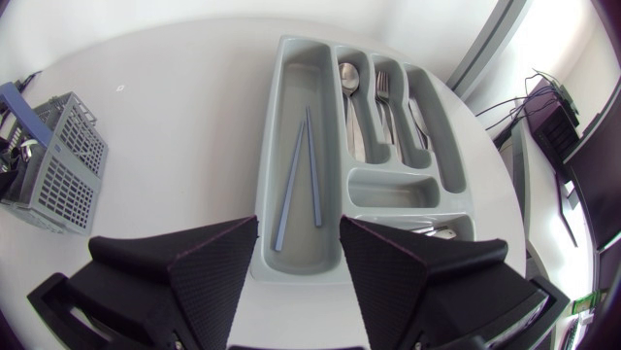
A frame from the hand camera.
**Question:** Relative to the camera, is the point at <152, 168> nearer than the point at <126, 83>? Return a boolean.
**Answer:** True

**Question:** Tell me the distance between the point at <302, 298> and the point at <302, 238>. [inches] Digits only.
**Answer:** 2.6

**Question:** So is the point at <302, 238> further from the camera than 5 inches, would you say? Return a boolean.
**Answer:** True

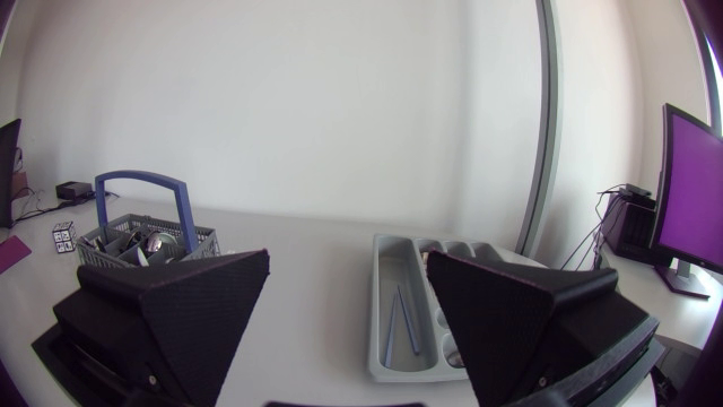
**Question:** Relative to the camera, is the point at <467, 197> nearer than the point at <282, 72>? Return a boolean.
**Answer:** False

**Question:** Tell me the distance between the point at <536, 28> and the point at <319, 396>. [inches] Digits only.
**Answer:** 48.1

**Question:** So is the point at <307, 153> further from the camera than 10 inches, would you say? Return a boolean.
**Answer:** True

